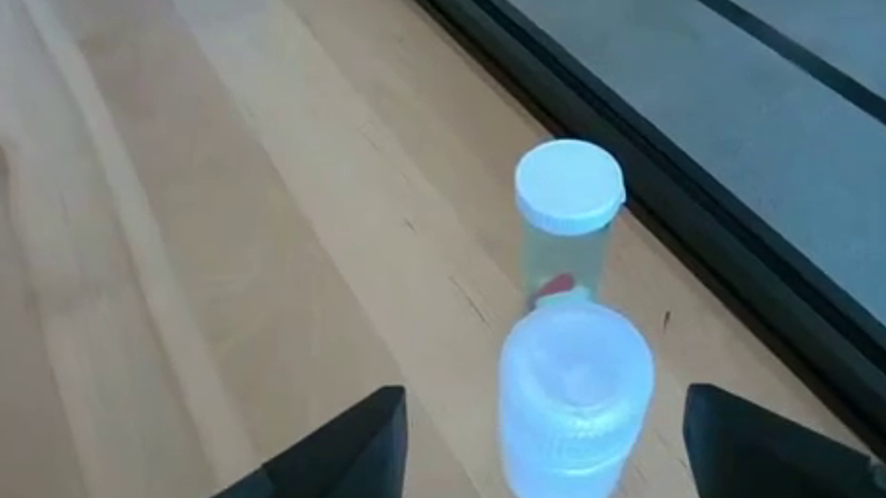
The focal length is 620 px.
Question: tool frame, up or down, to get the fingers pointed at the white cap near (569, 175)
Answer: up

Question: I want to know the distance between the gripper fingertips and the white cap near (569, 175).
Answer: 6.9 centimeters

